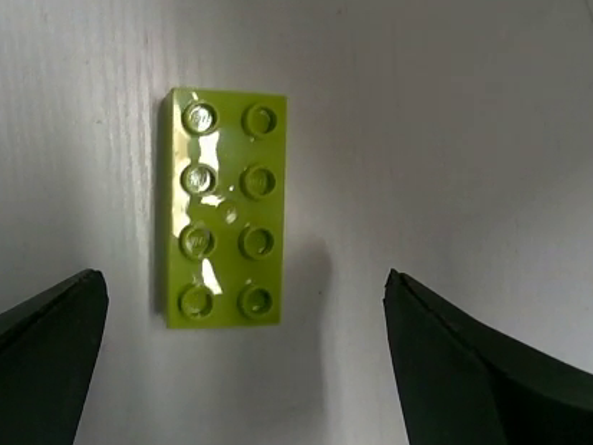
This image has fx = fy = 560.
Question: Which direction and how far sideways to align the fingertips with the green lego at (227,135) (m)? Number only. Positive means right.
Answer: -0.004

Question: Please tell me the depth of the green lego at (227,135) as seen from the camera. [m] Number only.
Answer: 0.148

